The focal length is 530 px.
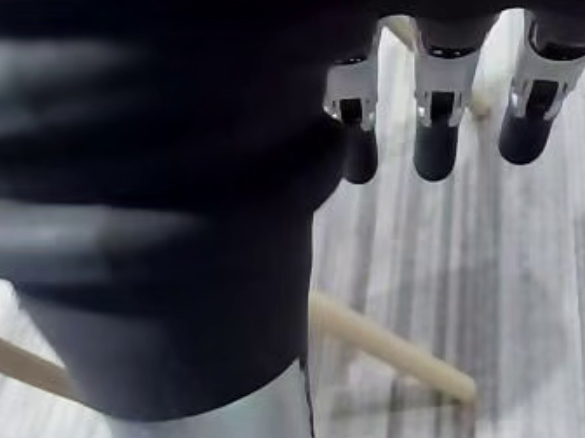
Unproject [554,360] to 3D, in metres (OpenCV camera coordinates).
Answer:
(0.212, 0.114, 0.392)

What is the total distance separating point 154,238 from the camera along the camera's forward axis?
4.5 cm

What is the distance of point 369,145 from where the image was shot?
0.505 feet

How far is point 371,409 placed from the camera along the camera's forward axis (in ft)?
1.729

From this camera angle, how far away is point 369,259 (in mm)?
652

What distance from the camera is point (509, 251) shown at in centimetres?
48.5

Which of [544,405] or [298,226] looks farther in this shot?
[544,405]

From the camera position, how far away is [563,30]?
0.095 meters

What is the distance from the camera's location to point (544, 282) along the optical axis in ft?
1.431

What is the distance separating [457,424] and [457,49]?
1.314ft

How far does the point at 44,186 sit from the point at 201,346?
0.018m

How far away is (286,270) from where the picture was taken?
0.171 feet

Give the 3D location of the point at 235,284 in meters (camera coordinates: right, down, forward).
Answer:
(-0.005, 0.006, 0.049)

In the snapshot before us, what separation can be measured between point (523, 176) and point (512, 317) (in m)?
0.157

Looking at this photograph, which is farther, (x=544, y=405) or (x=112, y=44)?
(x=544, y=405)

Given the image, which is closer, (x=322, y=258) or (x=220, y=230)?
(x=220, y=230)

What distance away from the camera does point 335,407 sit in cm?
57.3

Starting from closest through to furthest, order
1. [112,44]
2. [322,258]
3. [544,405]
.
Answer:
1. [112,44]
2. [544,405]
3. [322,258]

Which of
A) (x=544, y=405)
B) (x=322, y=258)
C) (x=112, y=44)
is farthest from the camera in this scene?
(x=322, y=258)

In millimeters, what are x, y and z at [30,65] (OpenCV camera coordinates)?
(-18, -10, 42)

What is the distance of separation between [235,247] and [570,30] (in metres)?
0.082
